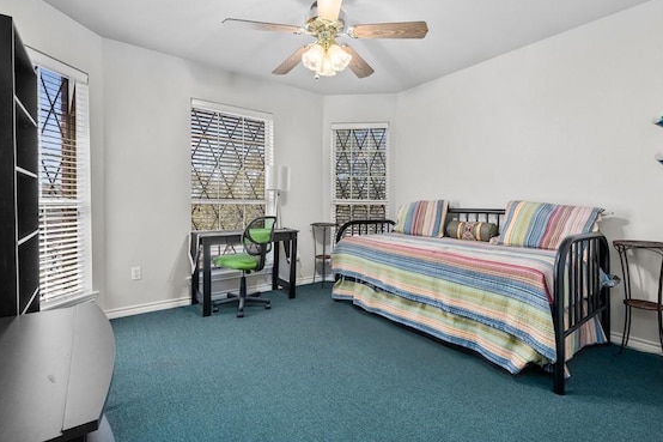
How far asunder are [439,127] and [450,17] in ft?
4.61

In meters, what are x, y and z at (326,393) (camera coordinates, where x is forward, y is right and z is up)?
(1.85, -0.03, -0.91)

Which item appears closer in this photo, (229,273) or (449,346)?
(449,346)

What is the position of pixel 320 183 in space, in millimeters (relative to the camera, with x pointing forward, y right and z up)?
(4352, -141, 478)

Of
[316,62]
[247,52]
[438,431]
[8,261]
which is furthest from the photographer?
[247,52]

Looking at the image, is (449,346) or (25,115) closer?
(25,115)

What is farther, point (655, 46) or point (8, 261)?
point (655, 46)

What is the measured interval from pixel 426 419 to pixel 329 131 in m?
3.46

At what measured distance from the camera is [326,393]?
185cm

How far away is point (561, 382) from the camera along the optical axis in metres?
1.80

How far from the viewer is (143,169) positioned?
315 cm

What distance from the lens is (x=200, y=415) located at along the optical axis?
167 centimetres

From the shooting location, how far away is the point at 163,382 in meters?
1.97

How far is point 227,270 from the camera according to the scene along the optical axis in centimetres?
367

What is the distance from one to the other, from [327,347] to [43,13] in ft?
10.0

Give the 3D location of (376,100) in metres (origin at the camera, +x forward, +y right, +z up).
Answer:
(4.27, 0.57, 1.53)

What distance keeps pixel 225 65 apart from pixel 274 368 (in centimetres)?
288

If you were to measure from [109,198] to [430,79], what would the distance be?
3.43 m

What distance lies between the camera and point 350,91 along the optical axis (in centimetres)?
419

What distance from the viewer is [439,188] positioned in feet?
12.4

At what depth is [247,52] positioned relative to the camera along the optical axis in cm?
311

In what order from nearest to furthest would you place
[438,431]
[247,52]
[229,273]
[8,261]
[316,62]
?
[8,261] → [438,431] → [316,62] → [247,52] → [229,273]

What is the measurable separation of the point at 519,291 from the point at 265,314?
6.86 ft
